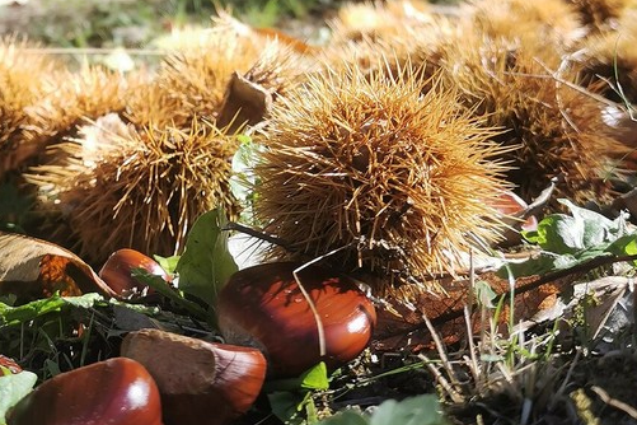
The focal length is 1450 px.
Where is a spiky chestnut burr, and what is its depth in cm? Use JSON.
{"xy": [376, 174], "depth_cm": 31.4}
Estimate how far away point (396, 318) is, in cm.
32.8
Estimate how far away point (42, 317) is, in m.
0.35
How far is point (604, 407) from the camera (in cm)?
28.7
